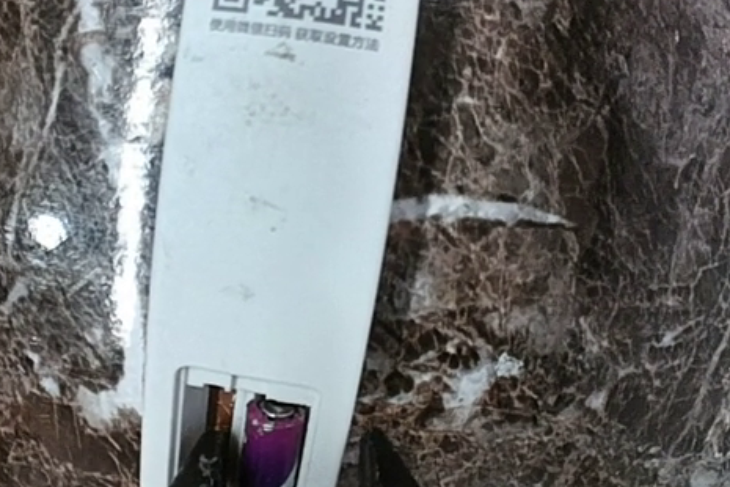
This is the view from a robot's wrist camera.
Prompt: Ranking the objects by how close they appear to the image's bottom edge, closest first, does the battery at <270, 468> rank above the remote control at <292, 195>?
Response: yes

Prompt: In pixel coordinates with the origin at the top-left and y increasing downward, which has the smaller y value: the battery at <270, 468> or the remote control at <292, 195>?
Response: the remote control

